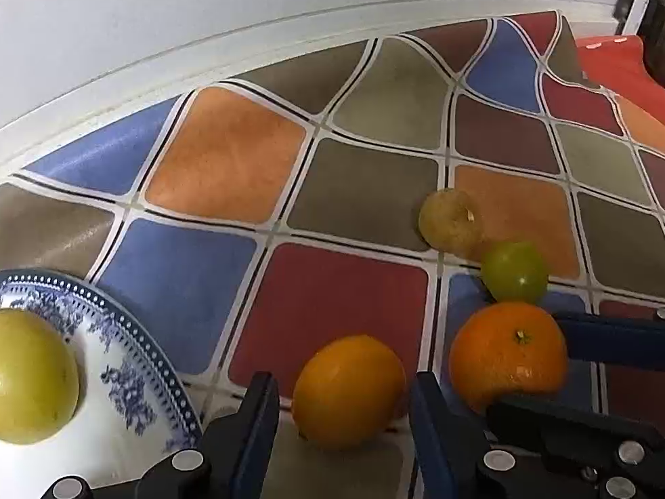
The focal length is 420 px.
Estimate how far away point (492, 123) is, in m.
0.250
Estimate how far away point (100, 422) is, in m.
0.124
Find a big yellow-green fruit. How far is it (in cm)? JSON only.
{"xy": [14, 375], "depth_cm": 9.9}
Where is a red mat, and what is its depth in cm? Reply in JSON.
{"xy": [654, 87], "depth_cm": 33.8}
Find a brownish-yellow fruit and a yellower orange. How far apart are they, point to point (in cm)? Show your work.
Brownish-yellow fruit: pixel (451, 220), depth ≈ 16.7 cm
Yellower orange: pixel (349, 389), depth ≈ 11.9 cm
Difference across the image ≈ 7.1 cm
Depth difference = 16.7 − 11.9 = 4.8 cm
Distance = √(difference across the image² + depth difference²) = √(7.1² + 4.8²) = 8.6 cm
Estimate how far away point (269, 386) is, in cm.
11.1
